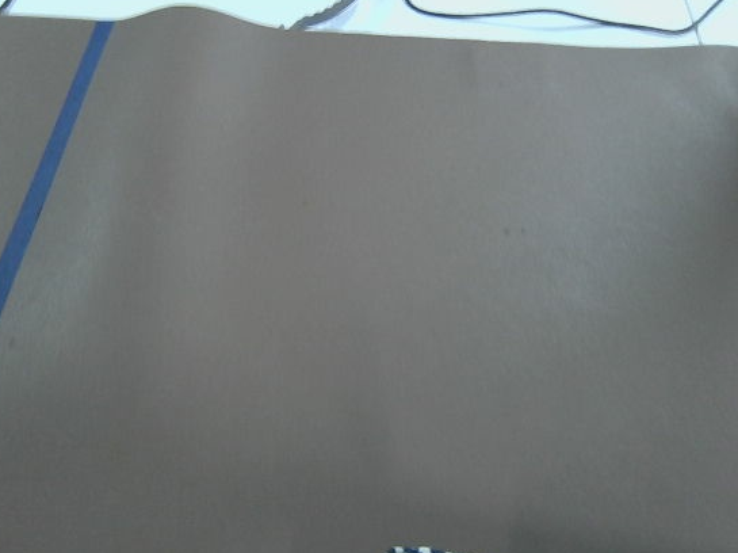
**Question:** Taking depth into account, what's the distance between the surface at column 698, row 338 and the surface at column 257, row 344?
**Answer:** 177 mm

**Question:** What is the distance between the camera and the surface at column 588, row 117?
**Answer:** 319 mm

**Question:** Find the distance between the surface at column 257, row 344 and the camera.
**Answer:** 249 mm

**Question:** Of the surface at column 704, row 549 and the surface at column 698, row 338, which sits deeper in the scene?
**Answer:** The surface at column 698, row 338

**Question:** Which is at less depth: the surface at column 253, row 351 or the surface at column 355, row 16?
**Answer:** The surface at column 253, row 351

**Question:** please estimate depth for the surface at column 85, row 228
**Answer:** 273 mm

